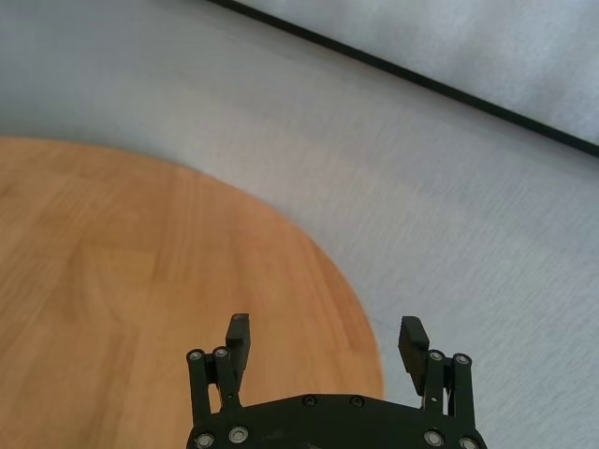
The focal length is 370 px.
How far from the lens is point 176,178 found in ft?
1.803

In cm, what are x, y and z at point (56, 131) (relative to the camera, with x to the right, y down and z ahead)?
(-43.2, -17.0, 65.1)

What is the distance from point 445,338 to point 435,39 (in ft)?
1.422

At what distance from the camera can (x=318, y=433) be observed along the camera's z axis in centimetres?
9.6

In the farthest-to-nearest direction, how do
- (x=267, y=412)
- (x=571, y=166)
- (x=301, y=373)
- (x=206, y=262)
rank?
(x=571, y=166) → (x=206, y=262) → (x=301, y=373) → (x=267, y=412)

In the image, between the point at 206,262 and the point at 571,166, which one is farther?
the point at 571,166

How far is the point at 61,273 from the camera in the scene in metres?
0.327

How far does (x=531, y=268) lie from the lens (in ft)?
1.666

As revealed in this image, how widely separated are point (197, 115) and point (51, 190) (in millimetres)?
230

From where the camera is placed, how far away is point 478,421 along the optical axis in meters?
0.627

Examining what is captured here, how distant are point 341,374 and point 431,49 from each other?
14.46 inches

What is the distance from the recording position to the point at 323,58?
480 mm

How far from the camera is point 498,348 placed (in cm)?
56.8

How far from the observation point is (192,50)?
1.724 ft

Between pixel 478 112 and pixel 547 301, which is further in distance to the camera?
pixel 547 301

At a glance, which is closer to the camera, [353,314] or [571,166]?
[353,314]

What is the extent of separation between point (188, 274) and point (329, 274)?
0.176m

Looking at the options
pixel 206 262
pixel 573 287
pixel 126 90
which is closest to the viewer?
pixel 206 262

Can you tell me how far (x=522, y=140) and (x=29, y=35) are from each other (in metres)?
0.752

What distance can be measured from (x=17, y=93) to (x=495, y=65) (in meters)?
0.753

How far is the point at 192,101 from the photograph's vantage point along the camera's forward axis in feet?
1.825

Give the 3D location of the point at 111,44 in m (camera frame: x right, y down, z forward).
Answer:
(-0.286, -0.278, 0.557)

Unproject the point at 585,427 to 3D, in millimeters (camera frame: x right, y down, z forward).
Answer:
(450, 317, 577)
